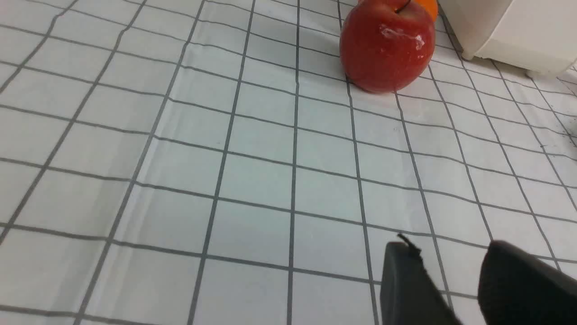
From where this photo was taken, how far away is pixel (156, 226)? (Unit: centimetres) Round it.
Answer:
22
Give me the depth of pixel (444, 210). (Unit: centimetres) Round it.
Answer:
29
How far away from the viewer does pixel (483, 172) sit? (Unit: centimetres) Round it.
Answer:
33
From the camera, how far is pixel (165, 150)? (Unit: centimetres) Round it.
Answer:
25
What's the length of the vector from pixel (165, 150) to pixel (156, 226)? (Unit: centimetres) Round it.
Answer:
6
